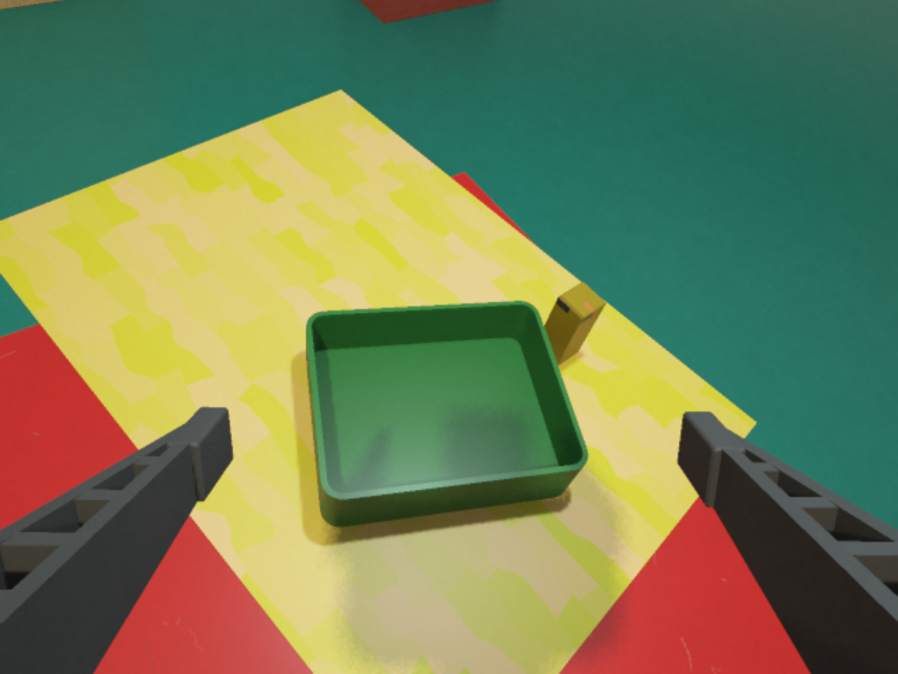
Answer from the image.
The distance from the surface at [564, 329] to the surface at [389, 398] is 0.133 m.
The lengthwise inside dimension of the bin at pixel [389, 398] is 0.156 m.
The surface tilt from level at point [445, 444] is 0 deg.
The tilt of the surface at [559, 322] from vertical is 0 deg.
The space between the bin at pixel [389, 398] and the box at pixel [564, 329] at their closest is 0.008 m.
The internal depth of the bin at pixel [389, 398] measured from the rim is 0.040 m.
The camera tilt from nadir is 38 deg.
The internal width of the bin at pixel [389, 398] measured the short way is 0.125 m.
